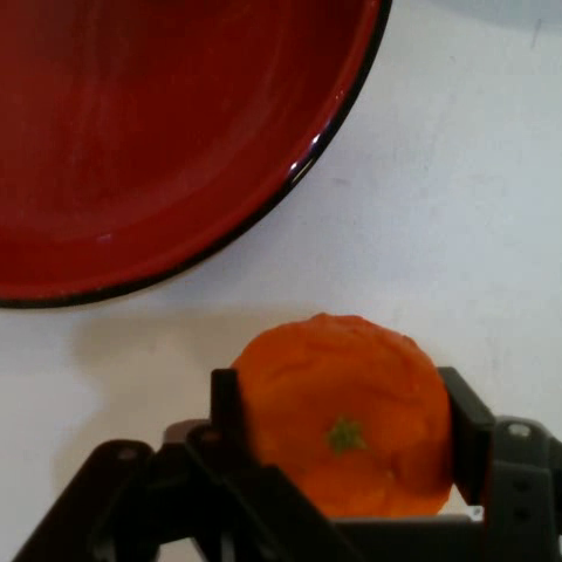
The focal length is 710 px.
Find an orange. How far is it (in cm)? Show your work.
Location: (344, 427)
Endpoints: (245, 423), (449, 409)
Size in pixels = √((449 - 245)² + (423 - 409)²) = 204 px
Actual size ≈ 4.3 cm
Depth = focal length × actual size / size in pixels = 710 × 4.3 / 204 = 15.0 cm
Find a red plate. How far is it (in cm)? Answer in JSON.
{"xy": [64, 141], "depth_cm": 27.8}
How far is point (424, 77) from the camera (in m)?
0.263
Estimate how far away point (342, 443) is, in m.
0.150
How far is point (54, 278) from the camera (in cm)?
25.0
